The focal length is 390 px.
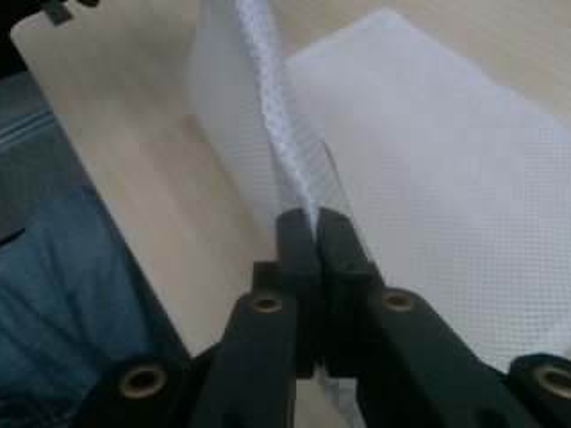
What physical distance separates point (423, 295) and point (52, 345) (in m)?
0.257

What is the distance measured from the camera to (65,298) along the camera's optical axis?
289 mm

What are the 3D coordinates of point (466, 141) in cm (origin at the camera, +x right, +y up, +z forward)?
(13.0, 5.2, 28.3)

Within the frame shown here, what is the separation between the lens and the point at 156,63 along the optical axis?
0.343 m

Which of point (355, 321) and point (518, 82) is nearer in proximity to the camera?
point (355, 321)

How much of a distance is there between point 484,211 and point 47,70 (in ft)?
1.248

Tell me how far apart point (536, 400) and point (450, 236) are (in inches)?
8.09

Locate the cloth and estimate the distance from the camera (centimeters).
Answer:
(468, 179), 26.7 centimeters

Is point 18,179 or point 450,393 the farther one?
point 18,179

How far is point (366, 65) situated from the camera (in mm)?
328

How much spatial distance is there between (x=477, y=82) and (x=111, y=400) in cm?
33.7

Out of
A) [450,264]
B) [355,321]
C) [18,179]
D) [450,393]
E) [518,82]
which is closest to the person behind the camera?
[450,393]

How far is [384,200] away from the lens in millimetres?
263

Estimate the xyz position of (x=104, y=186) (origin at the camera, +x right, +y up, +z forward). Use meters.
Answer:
(-0.132, 0.020, 0.279)

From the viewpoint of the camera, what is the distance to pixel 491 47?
33.1cm

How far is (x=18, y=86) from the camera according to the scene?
1112 millimetres

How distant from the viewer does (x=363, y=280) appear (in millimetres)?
81

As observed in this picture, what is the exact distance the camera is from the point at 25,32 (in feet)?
1.228
